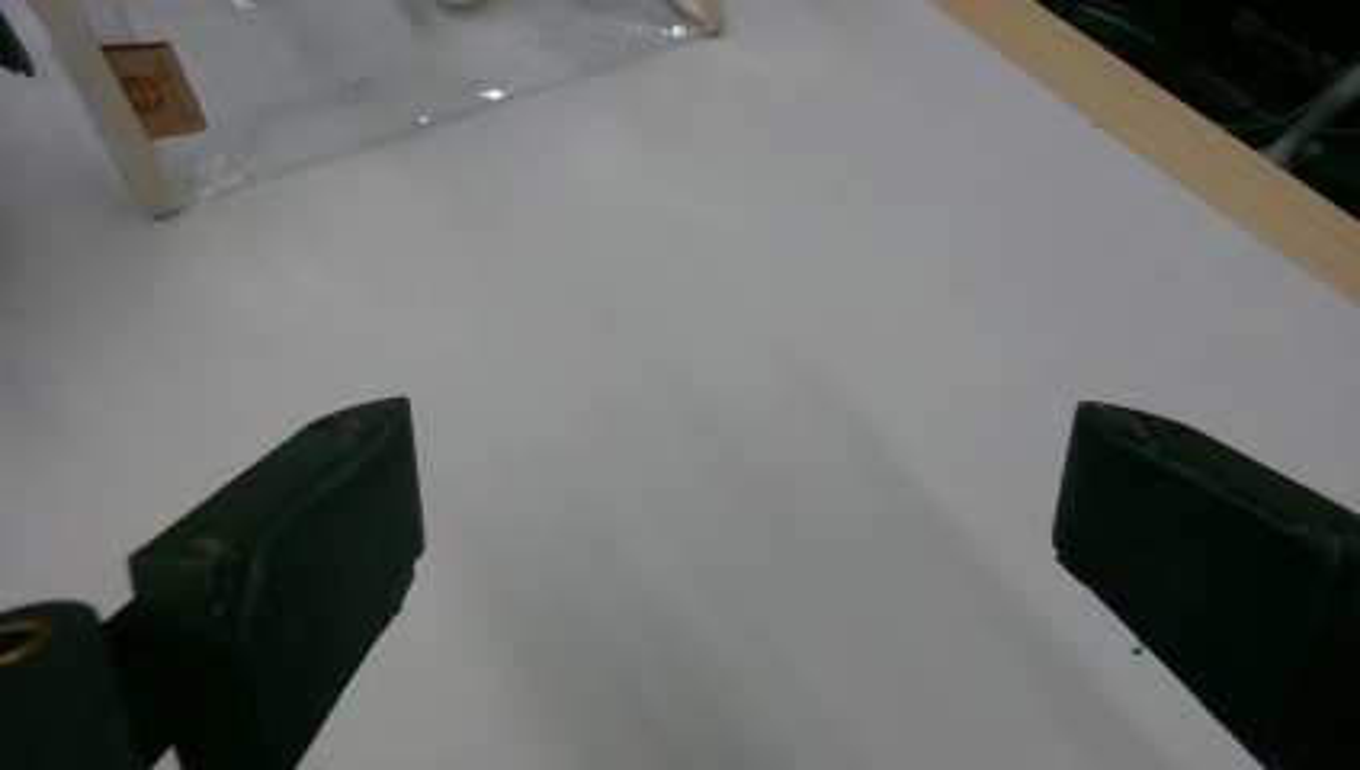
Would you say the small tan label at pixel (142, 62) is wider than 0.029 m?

No.

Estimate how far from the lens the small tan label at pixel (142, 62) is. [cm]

20.8 cm.

